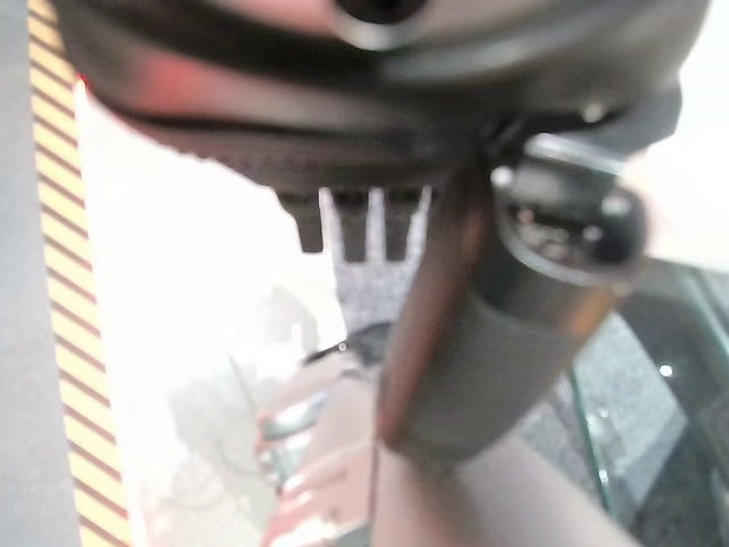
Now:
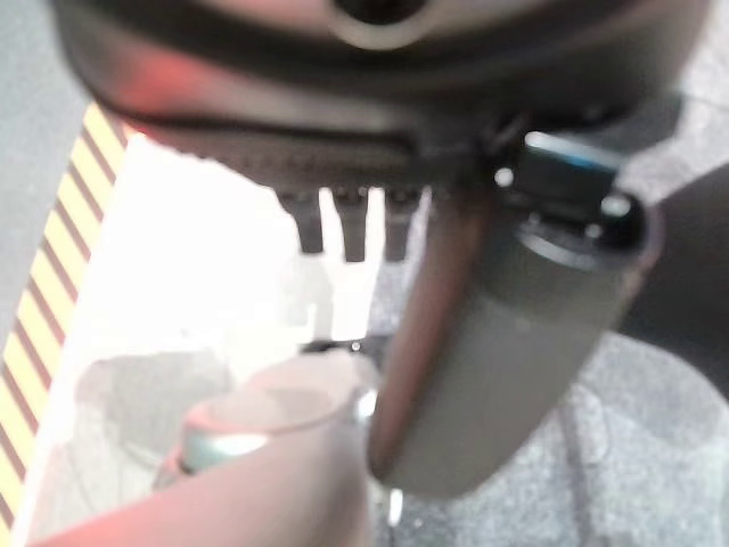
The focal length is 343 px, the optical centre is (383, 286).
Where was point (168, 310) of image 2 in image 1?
[186, 381]
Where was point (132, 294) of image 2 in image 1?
[153, 381]
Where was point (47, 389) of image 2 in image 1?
[120, 478]
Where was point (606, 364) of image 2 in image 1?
hidden
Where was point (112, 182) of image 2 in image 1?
[95, 304]
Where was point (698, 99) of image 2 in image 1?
hidden
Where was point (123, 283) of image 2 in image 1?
[142, 375]
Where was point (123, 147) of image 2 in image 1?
[91, 273]
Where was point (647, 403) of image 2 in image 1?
hidden
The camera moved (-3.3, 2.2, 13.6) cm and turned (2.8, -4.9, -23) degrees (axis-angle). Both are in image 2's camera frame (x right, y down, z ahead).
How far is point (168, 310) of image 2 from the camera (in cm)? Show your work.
Same point in image 1: (186, 381)
Lens distortion: small
Without the rotation = (186, 381) rotated by (-2.8, 4.9, 23) degrees = (198, 318)
Shift in x = 198 − 168 = 30 px
Pixels from centre = 198 − 383 = -185 px
Depth = (focal length × move right − pixels from centre × move ahead) ÷ shift = (343 × (-3.3) − (-185) × 13.6) ÷ 30 = (-1131.9 − (-2516)) ÷ 30 = 1384.1 ÷ 30 = 46.1 cm
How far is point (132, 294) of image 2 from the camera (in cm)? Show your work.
Same point in image 1: (153, 381)
Lens distortion: small
Without the rotation = (153, 381) rotated by (-2.8, 4.9, 23) degrees = (170, 305)
Shift in x = 170 − 132 = 38 px
Pixels from centre = 170 − 383 = -213 px
Depth = (focal length × move right − pixels from centre × move ahead) ÷ shift = (343 × (-3.3) − (-213) × 13.6) ÷ 38 = (-1131.9 − (-2896.8)) ÷ 38 = 1764.9 ÷ 38 = 46.4 cm
